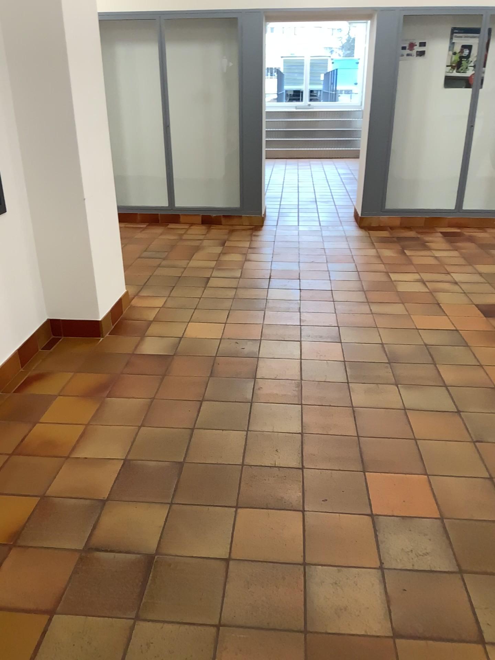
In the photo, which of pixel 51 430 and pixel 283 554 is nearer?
pixel 283 554

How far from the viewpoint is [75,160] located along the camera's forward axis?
3.11 metres

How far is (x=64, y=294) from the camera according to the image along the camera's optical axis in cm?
340

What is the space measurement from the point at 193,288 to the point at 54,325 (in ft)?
4.00

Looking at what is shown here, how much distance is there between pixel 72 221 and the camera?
10.6ft

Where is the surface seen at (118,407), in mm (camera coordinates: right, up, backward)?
(-636, -421, -2730)

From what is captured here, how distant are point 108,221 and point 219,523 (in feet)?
7.37

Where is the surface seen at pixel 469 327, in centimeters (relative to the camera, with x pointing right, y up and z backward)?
(147, -3, -362)

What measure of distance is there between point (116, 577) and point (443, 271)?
3.87 m

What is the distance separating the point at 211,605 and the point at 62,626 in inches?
17.4

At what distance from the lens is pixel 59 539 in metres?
1.94

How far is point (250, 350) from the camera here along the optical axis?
10.9 feet

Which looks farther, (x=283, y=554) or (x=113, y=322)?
(x=113, y=322)

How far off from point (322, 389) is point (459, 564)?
1.20 metres

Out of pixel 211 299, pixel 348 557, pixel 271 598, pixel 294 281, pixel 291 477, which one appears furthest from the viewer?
pixel 294 281

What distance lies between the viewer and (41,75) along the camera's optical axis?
291 centimetres

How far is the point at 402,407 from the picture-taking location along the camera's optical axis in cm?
273

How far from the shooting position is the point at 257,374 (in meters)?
3.05

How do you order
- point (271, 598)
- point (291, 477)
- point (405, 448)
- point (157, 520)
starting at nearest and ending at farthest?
point (271, 598) < point (157, 520) < point (291, 477) < point (405, 448)

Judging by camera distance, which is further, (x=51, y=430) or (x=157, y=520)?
(x=51, y=430)

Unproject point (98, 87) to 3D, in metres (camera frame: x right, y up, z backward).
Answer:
(-0.90, 1.43, -3.33)

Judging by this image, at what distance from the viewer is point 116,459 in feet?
7.72

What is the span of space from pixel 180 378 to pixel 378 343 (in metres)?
1.27
